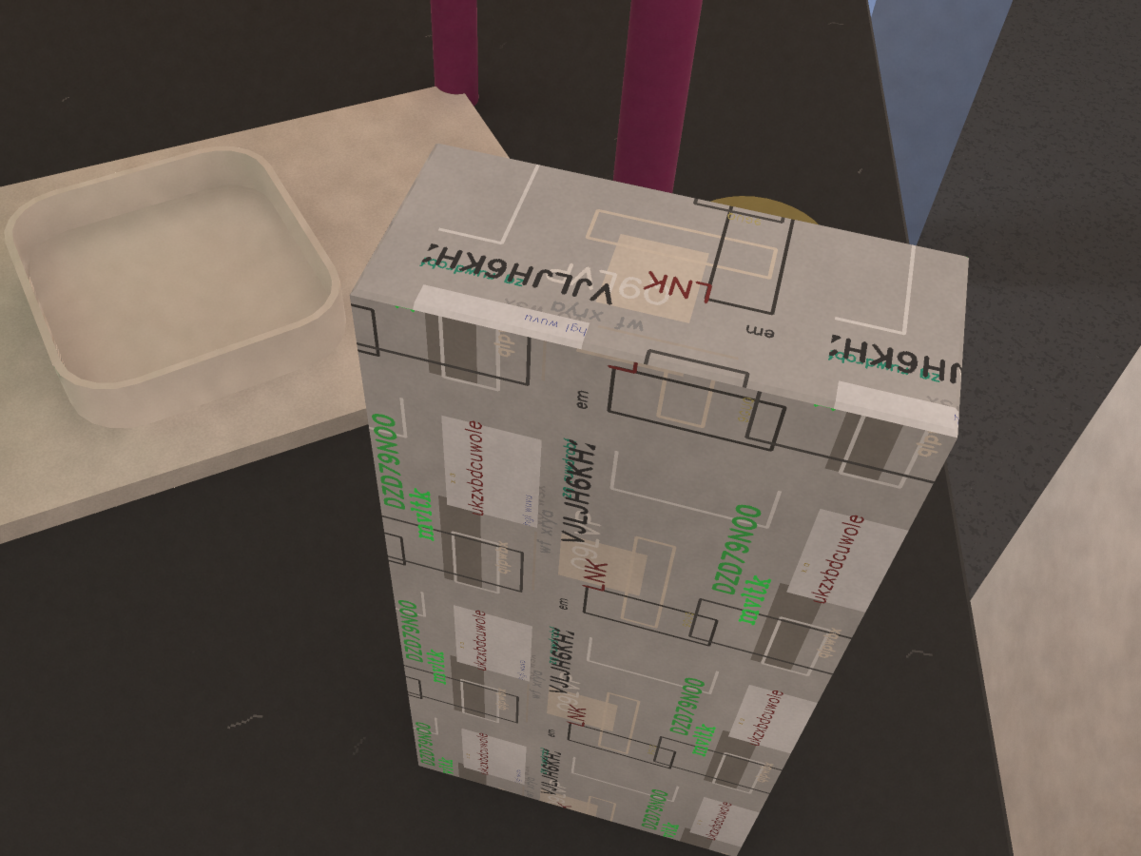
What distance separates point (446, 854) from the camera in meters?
0.30

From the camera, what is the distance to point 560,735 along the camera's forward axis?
27.4 cm

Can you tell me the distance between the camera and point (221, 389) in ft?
1.26

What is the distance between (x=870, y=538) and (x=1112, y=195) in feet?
6.58

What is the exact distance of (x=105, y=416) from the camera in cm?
37.0

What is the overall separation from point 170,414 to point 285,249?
0.09 m

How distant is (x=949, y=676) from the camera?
0.34 m

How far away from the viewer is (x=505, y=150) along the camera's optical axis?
49.4cm

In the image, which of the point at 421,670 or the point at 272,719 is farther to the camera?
the point at 272,719

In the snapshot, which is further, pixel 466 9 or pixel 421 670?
pixel 466 9

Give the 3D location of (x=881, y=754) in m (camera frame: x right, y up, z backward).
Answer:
(0.092, -0.097, -0.326)

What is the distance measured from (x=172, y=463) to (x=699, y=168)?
261 millimetres

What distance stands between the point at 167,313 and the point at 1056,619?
0.82m

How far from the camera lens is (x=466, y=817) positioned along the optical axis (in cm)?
30.9

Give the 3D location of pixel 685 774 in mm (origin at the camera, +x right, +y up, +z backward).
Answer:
(28, -85, -272)

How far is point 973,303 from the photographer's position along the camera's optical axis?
1735 mm

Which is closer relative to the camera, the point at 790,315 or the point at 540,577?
the point at 790,315
